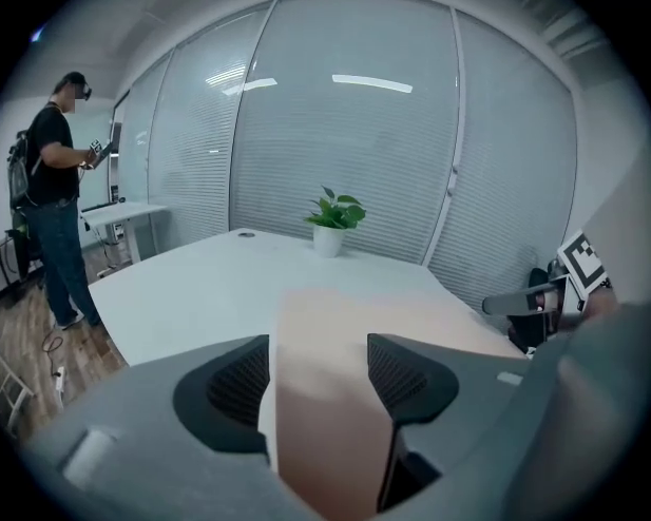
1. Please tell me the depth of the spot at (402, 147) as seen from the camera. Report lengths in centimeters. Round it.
56 centimeters
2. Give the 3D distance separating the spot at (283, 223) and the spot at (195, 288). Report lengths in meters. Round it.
0.59 meters
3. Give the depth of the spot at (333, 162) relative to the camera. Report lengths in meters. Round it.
0.64 meters
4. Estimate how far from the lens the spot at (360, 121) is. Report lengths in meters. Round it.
0.55 meters
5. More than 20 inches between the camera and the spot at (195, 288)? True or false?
false
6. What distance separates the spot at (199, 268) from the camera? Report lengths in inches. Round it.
13 inches
